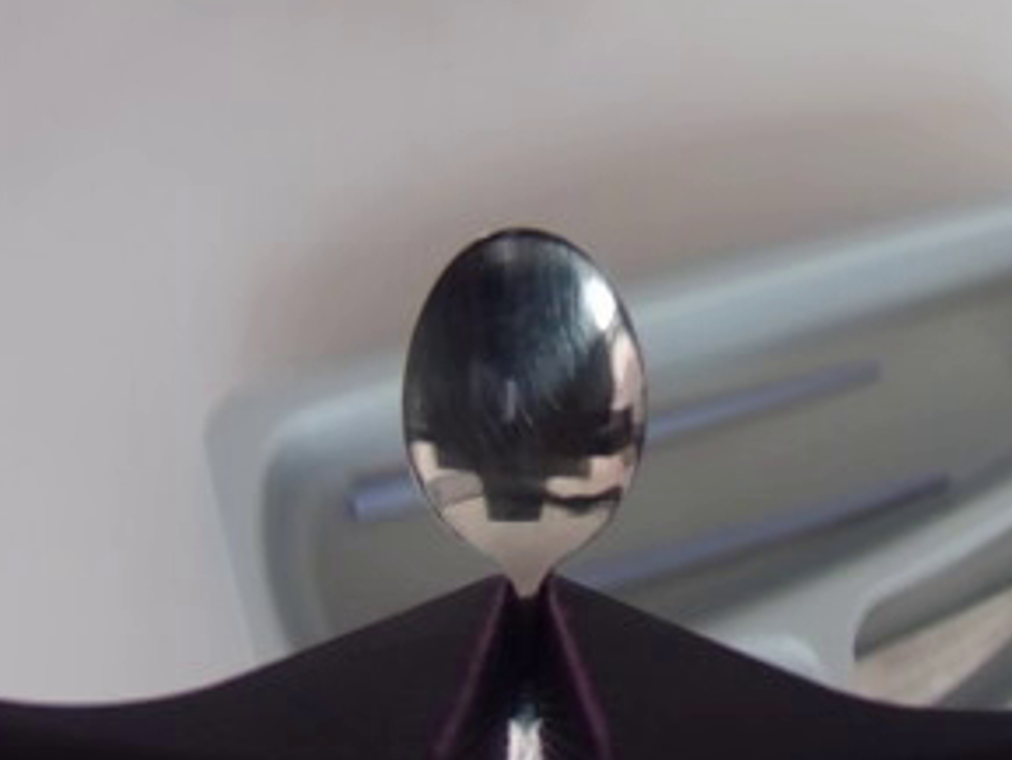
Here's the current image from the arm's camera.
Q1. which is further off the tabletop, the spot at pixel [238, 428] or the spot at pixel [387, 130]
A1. The spot at pixel [238, 428].

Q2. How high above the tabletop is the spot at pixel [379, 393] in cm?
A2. ~3.8 centimetres.

